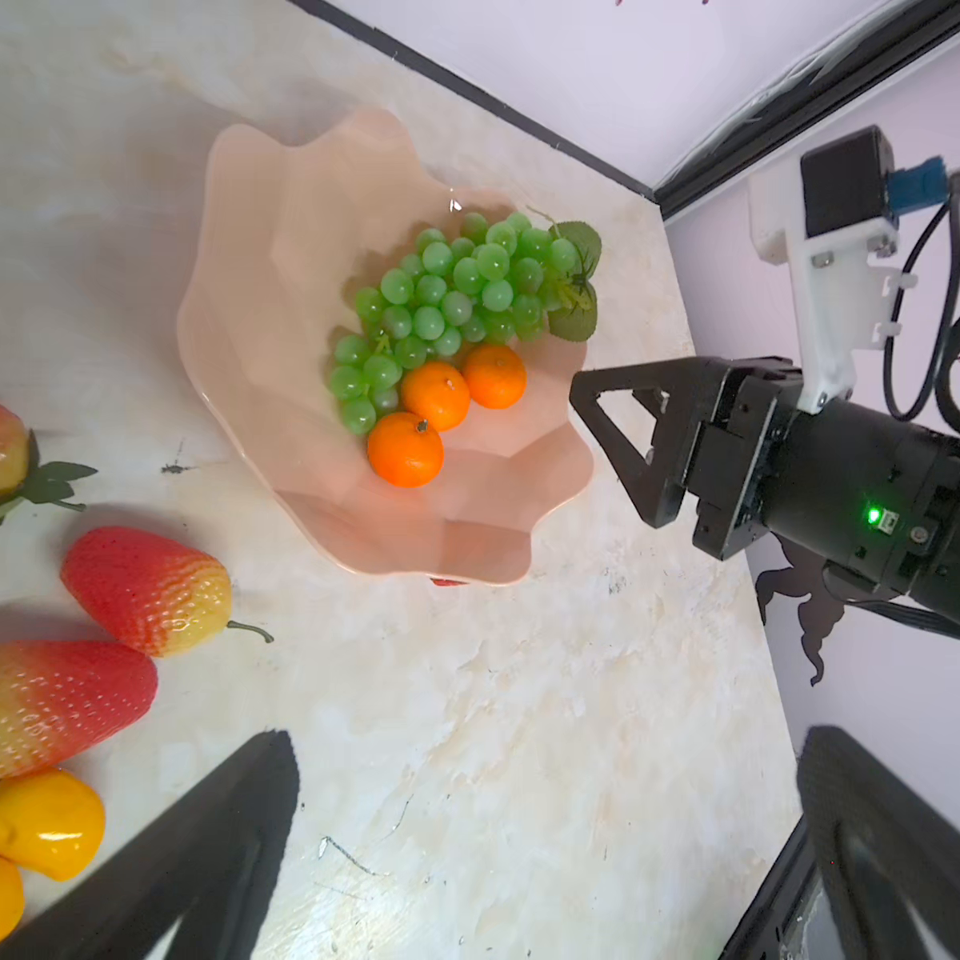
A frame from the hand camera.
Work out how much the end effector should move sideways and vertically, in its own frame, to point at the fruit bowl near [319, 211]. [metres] Left by 0.125 meters and up by 0.069 meters.
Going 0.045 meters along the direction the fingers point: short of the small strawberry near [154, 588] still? Yes.
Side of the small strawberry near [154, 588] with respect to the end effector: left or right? Left.
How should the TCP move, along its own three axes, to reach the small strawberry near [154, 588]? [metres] Left by 0.148 meters, down by 0.045 meters and forward by 0.100 meters.
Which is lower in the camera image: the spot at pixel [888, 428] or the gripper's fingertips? The gripper's fingertips.
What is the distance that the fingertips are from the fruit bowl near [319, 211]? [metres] About 0.305 meters.
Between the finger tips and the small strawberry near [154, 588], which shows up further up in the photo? The small strawberry near [154, 588].
